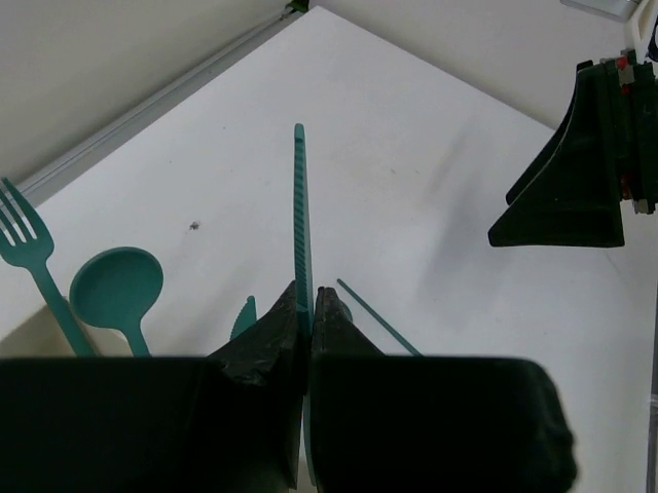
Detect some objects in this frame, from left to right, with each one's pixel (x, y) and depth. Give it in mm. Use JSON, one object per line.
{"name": "teal plastic fork", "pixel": [27, 242], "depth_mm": 201}
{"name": "beige container", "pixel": [40, 335], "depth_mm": 215}
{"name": "teal plastic spoon", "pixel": [116, 288], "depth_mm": 188}

